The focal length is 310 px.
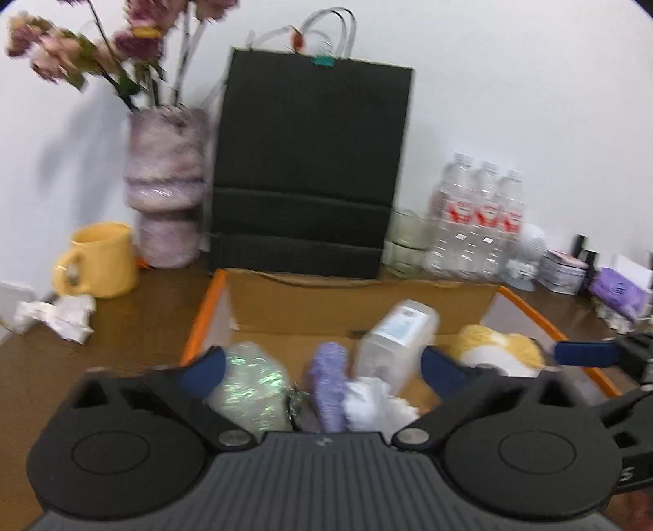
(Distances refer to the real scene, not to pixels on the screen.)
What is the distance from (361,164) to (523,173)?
1.289ft

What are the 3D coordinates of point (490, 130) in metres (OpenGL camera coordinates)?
(0.317, 0.273, -0.475)

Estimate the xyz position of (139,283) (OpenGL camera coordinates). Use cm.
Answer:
(-26.1, -1.4, -37.2)

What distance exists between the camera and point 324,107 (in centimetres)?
35.6

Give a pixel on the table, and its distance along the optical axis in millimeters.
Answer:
[135, 334], 276 millimeters

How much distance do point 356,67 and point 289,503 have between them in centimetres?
43.3

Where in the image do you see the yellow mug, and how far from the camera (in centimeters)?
(100, 259), 30.2 centimeters

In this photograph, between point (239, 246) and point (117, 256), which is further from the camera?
point (239, 246)

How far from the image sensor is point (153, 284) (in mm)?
375

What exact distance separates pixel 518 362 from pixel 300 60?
1.387 ft

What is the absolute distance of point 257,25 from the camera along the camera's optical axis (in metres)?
0.37

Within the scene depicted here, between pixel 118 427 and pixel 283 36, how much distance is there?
0.54m

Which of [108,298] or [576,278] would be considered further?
[576,278]

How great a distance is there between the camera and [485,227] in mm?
500

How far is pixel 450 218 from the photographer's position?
0.49m

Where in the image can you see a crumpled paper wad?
(61, 314)

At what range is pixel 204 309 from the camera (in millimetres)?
215

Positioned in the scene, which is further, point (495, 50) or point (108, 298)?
point (495, 50)

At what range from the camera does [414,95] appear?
44.6 cm

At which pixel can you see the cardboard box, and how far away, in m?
(359, 292), 0.310 m

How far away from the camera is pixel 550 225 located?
567 mm
